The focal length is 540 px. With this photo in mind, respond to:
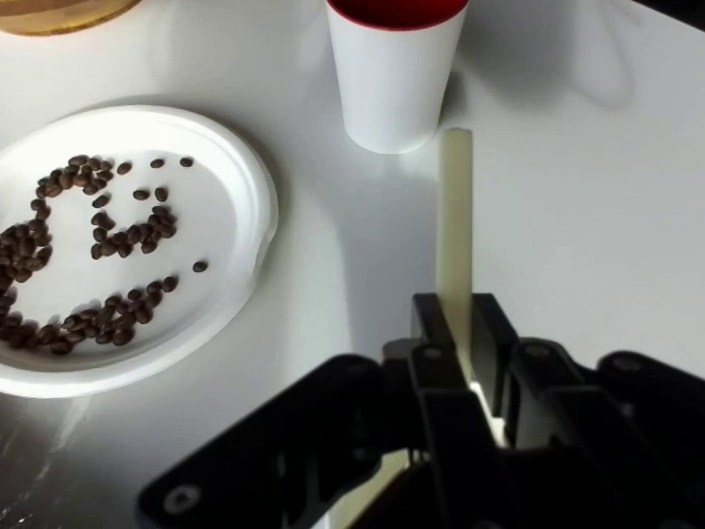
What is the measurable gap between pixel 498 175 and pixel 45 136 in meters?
0.332

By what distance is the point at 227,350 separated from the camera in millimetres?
327

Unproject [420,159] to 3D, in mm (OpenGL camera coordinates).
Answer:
(50, 78, -400)

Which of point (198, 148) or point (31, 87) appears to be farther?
point (31, 87)

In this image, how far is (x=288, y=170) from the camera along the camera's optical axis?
1.312 ft

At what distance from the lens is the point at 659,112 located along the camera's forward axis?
413 millimetres

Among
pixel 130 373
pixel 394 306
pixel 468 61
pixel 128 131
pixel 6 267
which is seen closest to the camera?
pixel 130 373

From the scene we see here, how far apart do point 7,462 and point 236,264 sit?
165mm

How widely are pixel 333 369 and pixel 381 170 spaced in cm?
29.2

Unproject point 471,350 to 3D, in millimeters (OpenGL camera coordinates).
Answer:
(36, -26, -161)

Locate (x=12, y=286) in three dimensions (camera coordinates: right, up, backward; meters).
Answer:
(-0.222, -0.014, -0.354)

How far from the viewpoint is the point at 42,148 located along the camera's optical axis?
398 mm

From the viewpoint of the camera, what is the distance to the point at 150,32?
0.489 m

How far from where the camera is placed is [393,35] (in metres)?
0.308

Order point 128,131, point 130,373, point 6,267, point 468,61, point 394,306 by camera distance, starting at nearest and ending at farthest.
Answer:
1. point 130,373
2. point 394,306
3. point 6,267
4. point 128,131
5. point 468,61

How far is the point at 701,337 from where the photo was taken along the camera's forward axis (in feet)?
1.038

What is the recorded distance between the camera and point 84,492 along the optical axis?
28.7 cm

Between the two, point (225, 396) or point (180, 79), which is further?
point (180, 79)

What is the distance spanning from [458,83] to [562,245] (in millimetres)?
168

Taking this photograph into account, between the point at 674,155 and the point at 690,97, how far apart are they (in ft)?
0.221

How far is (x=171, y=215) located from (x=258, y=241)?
78 millimetres

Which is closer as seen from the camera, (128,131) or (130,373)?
(130,373)

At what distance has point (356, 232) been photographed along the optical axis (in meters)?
0.368
